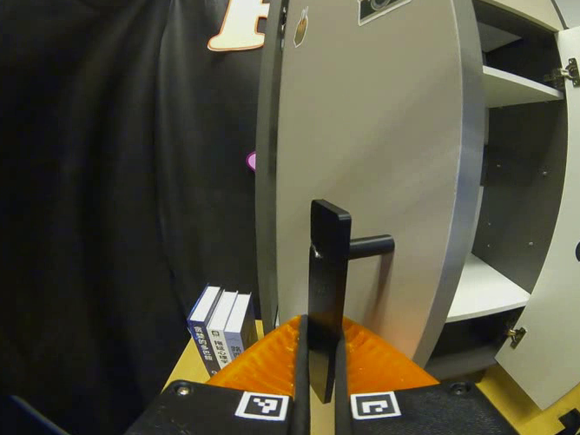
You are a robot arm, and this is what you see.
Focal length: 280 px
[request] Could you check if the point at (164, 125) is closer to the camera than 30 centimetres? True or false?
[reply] False.
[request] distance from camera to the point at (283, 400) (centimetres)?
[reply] 7.0 centimetres.
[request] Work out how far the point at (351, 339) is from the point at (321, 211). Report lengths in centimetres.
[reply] 6.6 centimetres.
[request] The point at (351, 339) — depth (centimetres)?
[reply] 11.0 centimetres.
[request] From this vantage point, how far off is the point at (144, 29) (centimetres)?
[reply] 52.6 centimetres.
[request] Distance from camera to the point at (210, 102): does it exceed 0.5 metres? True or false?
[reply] True.
